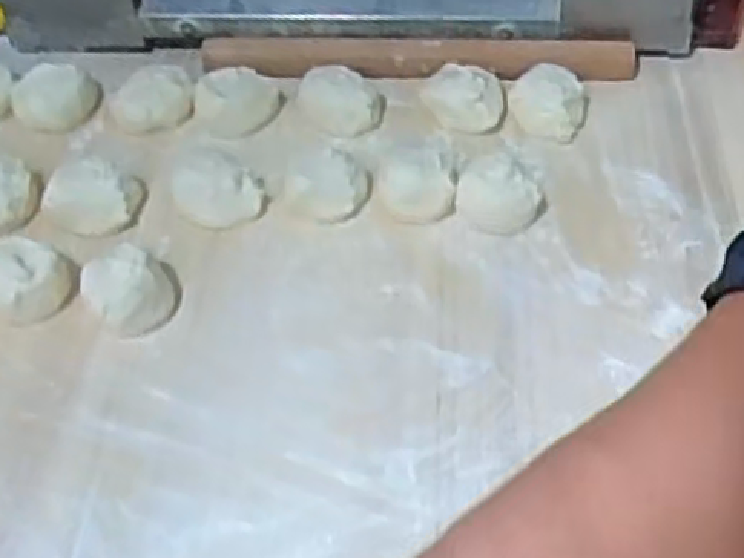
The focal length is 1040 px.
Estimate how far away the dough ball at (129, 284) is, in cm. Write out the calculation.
Edges: (79, 290), (180, 290)
Physical span ≈ 5.6 cm
Span in pixels = 180 − 79 = 101 px
Distance from the camera = focal length × physical span / span in pixels = 1040 × 5.6 / 101 = 57.7 cm
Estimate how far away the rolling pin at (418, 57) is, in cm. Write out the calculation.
Edges: (202, 57), (637, 62)
Physical span ≈ 30.6 cm
Span in pixels = √((637 − 202)² + (62 − 57)²) = 435 px
Distance from the camera = focal length × physical span / span in pixels = 1040 × 30.6 / 435 = 73.2 cm
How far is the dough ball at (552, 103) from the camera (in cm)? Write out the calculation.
Edges: (507, 103), (587, 103)
Physical span ≈ 5.5 cm
Span in pixels = 587 − 507 = 80 px
Distance from the camera = focal length × physical span / span in pixels = 1040 × 5.5 / 80 = 71.5 cm
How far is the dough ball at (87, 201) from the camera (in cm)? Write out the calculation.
Edges: (43, 196), (146, 196)
Physical span ≈ 6.3 cm
Span in pixels = 146 − 43 = 103 px
Distance from the camera = focal length × physical span / span in pixels = 1040 × 6.3 / 103 = 63.6 cm
